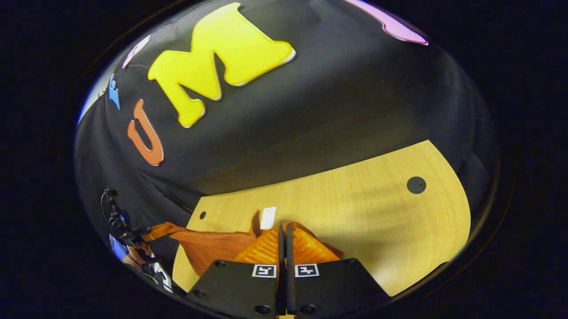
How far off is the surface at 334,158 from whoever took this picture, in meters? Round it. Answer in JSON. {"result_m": 0.38}
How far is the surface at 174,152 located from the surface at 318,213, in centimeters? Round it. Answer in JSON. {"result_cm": 53}
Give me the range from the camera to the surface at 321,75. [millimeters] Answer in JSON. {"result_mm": 210}
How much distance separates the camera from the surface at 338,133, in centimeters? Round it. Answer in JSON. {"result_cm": 31}
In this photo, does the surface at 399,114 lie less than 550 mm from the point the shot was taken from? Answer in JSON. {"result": true}
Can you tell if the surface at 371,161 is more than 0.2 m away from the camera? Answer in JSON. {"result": true}
